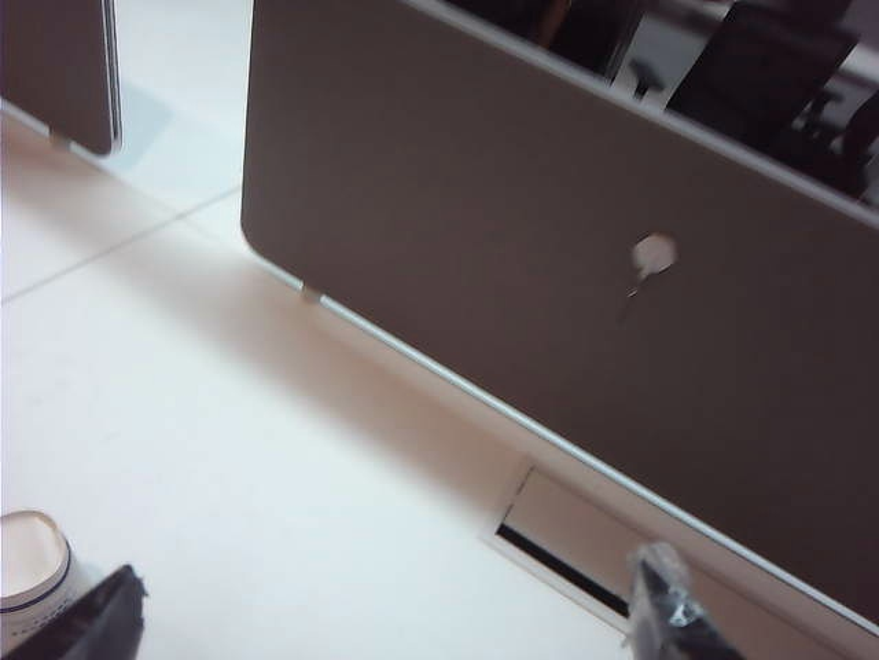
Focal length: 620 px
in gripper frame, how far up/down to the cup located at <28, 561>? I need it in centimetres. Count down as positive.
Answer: 21.7
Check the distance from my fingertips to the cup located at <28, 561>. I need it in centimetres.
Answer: 35.9
